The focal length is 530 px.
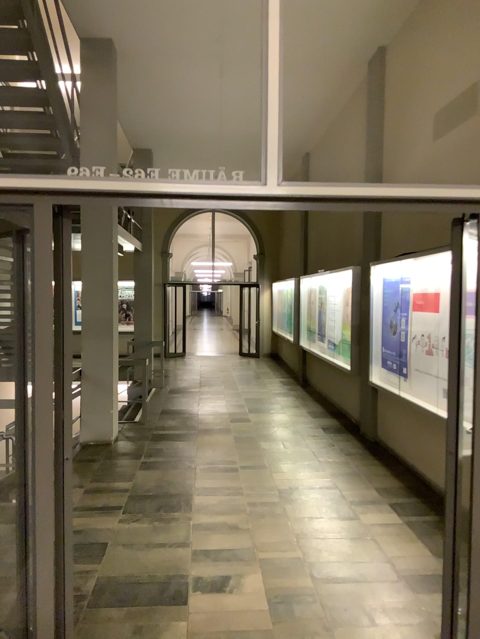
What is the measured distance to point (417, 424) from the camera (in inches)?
194

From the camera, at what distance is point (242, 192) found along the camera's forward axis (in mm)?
2004

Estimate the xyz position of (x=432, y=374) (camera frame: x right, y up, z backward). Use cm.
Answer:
(171, -55, -469)

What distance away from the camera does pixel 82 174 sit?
1.96 metres

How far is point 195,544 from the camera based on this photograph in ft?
12.2

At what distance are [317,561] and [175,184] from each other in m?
2.73

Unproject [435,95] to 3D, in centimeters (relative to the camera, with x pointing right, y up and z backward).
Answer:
(177, 197, -480)

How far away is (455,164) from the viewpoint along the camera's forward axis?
456 cm

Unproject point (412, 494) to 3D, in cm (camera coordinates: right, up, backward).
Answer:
(155, -162, -472)

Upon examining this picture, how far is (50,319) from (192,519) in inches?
103

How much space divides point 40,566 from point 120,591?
4.35ft

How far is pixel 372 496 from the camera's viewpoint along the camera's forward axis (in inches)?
183

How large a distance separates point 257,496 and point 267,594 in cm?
148

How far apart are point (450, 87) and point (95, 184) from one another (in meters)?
3.84

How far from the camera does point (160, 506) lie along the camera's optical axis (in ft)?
14.3

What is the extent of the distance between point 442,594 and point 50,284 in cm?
220

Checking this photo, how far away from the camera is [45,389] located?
6.77 ft

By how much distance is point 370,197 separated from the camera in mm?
2064
